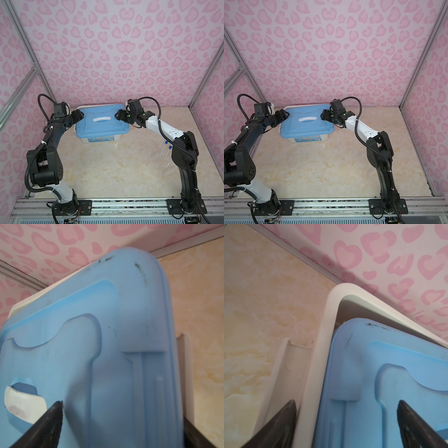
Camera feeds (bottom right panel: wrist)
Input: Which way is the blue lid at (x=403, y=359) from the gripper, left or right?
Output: Right
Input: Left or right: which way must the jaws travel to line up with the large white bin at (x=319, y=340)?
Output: Left
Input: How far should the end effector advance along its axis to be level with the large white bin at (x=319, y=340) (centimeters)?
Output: 2.4 cm
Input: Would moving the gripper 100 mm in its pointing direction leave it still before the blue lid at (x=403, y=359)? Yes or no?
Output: No
